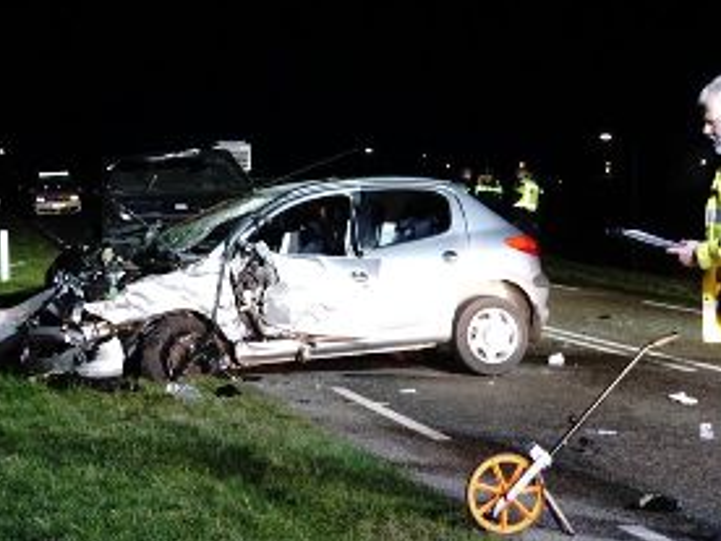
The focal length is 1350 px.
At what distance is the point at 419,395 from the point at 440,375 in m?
1.06

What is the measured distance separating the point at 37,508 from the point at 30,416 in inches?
94.6

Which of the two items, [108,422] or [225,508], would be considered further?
[108,422]

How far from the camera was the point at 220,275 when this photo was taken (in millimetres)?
10754

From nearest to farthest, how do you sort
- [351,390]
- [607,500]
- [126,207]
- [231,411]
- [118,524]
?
[118,524] → [607,500] → [231,411] → [351,390] → [126,207]

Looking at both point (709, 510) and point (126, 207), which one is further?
point (126, 207)

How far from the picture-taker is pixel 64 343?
33.4 ft

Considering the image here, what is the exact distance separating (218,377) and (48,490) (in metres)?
4.41

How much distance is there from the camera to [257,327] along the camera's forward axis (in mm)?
10946

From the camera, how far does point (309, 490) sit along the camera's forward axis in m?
7.30

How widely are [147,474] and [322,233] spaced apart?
4.60 metres

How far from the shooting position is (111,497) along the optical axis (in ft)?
22.7

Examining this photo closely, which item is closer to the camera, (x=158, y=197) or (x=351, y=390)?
(x=351, y=390)

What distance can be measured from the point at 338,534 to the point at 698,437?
12.9 feet

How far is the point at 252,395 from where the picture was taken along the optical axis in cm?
1074

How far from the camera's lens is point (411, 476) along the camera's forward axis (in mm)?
8101

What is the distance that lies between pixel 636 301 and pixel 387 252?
8.48 m

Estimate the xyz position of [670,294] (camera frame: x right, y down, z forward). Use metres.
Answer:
(4.51, 0.35, 20.41)

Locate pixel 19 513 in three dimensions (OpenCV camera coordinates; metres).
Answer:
(-1.71, 1.22, 6.65)

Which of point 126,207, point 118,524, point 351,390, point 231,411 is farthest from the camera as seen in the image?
point 126,207

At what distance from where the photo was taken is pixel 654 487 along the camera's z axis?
26.6 feet

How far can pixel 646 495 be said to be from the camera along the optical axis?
25.8 feet

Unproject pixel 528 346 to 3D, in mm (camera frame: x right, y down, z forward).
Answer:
(1615, 735, 13305)
